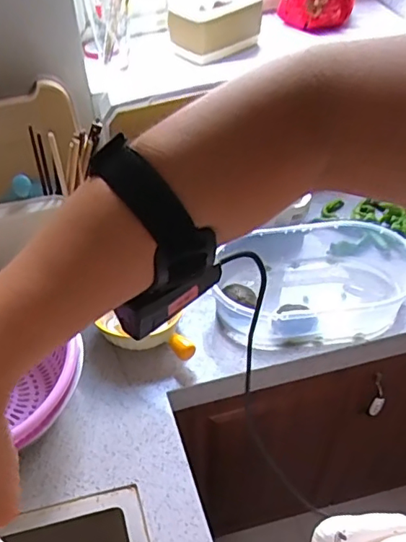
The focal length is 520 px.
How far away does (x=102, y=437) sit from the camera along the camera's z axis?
67.9cm

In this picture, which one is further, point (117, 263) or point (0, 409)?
point (117, 263)

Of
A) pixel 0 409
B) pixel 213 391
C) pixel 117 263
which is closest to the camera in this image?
pixel 0 409

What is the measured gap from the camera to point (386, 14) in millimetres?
1260

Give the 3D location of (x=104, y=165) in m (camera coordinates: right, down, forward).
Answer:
(-0.049, -0.048, 0.267)

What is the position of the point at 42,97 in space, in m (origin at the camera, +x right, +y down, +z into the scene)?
(-0.242, -0.243, 0.831)

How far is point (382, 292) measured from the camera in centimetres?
91.9

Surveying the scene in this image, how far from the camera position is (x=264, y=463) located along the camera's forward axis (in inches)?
39.61

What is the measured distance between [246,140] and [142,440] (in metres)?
0.507

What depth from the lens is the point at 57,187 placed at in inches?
32.96

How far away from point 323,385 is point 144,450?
1.161 feet

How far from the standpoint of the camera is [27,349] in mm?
236

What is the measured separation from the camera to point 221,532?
1135 millimetres

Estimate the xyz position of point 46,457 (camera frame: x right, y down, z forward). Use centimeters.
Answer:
(-21.5, 25.5, 65.3)

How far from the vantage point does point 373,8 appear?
1247 mm

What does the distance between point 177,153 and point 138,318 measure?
99mm

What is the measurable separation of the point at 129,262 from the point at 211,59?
3.043 ft

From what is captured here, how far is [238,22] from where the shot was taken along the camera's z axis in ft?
3.605

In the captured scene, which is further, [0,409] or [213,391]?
[213,391]

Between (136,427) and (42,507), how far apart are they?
0.552ft

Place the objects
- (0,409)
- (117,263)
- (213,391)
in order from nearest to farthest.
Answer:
1. (0,409)
2. (117,263)
3. (213,391)

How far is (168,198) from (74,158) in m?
0.566
